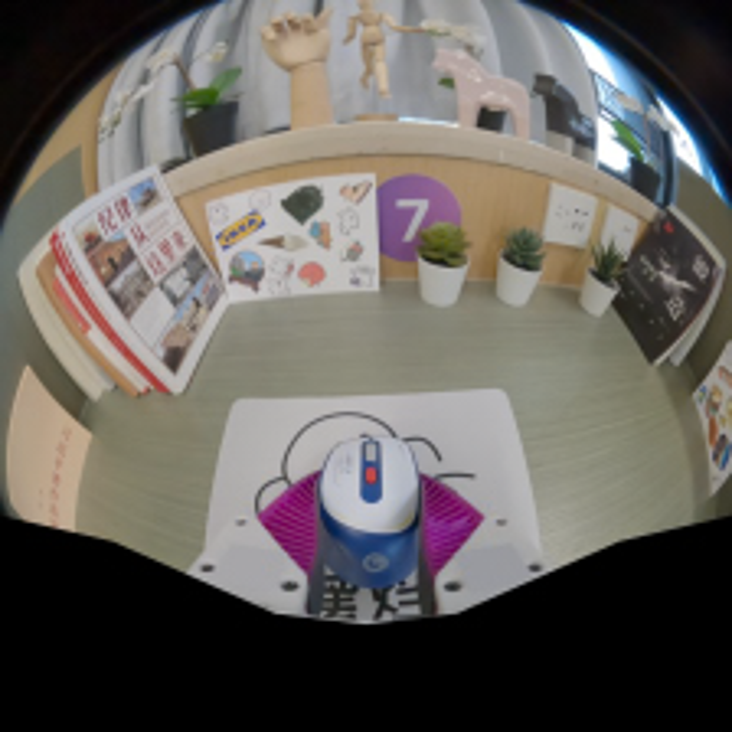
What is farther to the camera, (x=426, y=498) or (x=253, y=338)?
(x=253, y=338)

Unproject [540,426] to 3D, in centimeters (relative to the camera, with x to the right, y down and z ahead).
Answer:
(15.8, 5.6, 22.1)

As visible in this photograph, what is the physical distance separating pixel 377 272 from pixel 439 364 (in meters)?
0.14

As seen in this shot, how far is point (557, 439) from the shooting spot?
0.689 feet

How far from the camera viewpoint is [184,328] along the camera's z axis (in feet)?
0.91

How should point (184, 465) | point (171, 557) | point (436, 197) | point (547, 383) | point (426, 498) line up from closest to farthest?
point (426, 498)
point (171, 557)
point (184, 465)
point (547, 383)
point (436, 197)

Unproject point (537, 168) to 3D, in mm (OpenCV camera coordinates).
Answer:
(205, -236, 230)

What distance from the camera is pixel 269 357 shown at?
0.29 m

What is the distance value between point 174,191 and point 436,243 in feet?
1.09

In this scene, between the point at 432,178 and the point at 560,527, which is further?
the point at 432,178

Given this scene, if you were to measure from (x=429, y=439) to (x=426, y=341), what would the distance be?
0.368ft

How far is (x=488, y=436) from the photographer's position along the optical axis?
22.1 cm

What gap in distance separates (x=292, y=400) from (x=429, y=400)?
124 mm

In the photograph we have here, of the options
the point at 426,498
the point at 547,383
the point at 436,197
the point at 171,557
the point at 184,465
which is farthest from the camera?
the point at 436,197

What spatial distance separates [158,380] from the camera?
0.822 feet

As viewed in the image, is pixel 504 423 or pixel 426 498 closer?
pixel 426 498

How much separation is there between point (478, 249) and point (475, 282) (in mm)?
50

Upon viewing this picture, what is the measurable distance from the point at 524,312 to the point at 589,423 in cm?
16.7

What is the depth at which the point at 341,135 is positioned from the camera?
0.23m

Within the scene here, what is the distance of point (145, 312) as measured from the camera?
220mm

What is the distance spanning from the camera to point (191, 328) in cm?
28.7

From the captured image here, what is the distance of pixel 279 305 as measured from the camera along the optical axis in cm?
35.2

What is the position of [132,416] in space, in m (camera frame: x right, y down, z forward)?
(-0.281, 0.062, 0.249)
